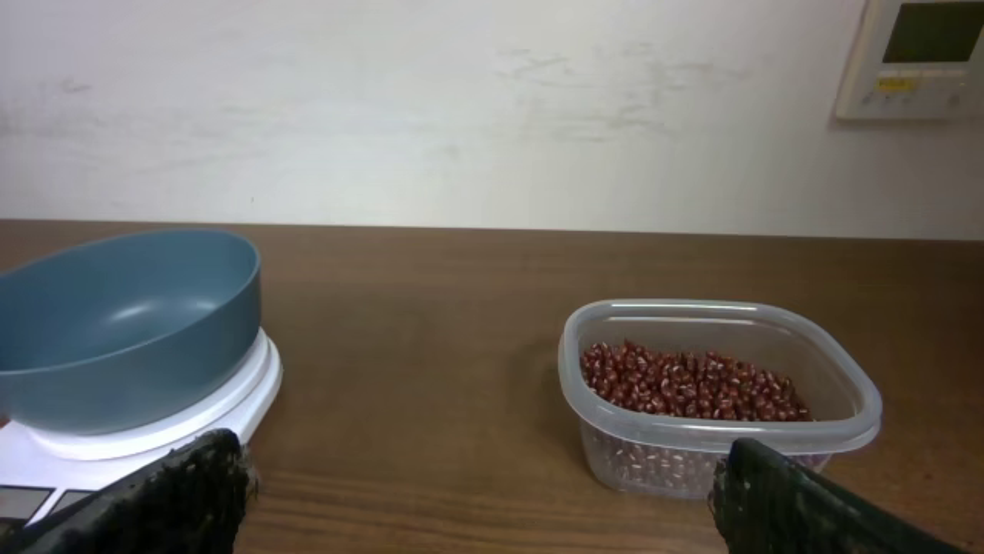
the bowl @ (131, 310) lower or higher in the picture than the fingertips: higher
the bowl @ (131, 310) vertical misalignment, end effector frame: down by 4.2 inches
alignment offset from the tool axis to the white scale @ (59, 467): left by 9.7 inches, down by 5.8 inches
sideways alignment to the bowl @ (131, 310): left by 10.6 inches
